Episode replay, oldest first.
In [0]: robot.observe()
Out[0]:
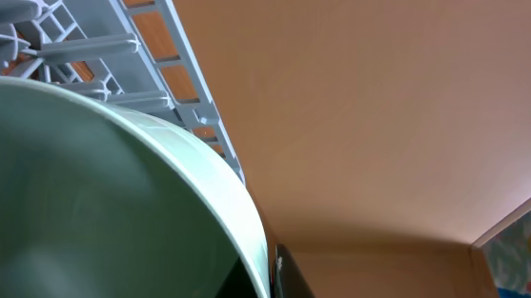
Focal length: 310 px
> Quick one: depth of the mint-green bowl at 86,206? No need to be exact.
11 centimeters
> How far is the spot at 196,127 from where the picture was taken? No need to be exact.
36 centimeters
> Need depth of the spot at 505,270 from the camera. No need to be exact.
247 centimeters
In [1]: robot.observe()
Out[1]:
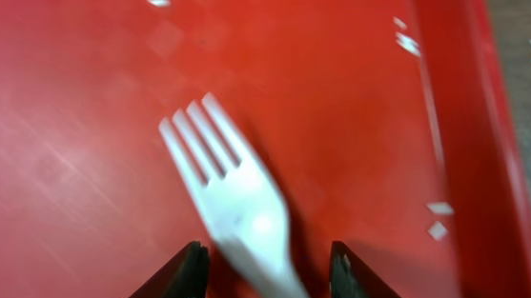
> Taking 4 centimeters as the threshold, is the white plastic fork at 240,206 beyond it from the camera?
yes
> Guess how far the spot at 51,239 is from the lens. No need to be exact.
11 centimeters
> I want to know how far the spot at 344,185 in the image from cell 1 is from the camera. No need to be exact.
10 centimeters
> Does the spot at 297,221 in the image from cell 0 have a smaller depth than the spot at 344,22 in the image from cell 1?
no
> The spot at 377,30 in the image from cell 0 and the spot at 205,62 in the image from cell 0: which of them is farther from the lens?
the spot at 205,62 in the image from cell 0
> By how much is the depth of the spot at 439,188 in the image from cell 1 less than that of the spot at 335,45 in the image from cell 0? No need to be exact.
36 centimeters
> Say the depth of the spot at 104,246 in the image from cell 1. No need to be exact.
11 centimeters
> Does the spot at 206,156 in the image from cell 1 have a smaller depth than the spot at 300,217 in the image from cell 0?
yes
